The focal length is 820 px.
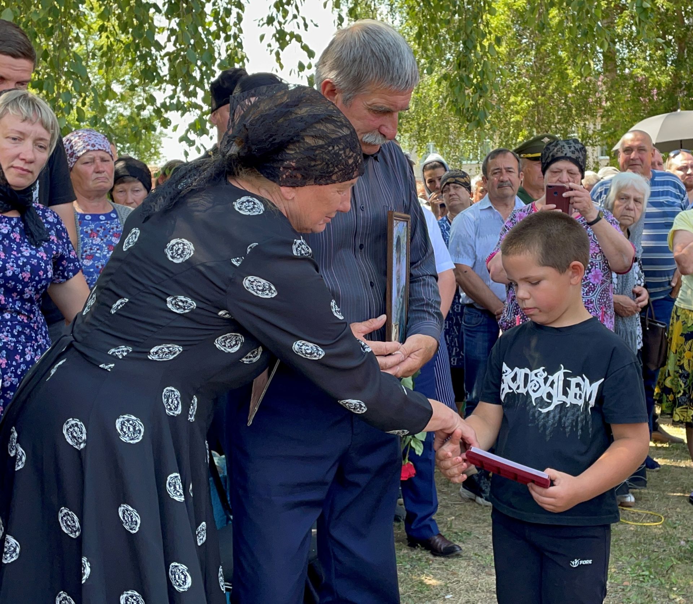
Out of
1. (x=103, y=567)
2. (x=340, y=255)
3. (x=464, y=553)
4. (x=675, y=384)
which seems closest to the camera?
(x=103, y=567)

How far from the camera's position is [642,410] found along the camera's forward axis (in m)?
2.39

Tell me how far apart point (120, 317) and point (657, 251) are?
5.07 metres

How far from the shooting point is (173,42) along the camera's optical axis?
712 centimetres

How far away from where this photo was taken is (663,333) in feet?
17.2

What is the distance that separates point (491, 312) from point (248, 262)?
3491mm

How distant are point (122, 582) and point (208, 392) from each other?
443mm

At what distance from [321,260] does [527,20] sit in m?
5.91

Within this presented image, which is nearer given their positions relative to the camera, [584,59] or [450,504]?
[450,504]

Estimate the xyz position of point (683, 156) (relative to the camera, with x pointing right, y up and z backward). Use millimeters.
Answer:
(3076, 1329, -7465)

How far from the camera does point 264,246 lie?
68.3 inches

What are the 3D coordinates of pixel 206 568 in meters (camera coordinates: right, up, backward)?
(-0.33, -0.63, -1.92)

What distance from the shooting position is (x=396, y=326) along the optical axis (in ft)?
7.84

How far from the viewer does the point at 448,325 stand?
5805mm

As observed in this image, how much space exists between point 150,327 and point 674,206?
530 cm

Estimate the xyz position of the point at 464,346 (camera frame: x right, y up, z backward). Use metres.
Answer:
(0.78, -0.29, -5.36)

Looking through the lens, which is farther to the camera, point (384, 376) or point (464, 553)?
point (464, 553)

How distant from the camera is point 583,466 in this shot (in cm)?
241

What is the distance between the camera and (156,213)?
182 centimetres

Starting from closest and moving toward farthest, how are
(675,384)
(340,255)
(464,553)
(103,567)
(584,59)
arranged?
1. (103,567)
2. (340,255)
3. (464,553)
4. (675,384)
5. (584,59)

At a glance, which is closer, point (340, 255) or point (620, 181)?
point (340, 255)

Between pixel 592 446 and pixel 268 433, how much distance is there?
991mm

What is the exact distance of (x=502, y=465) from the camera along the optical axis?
2.23 meters
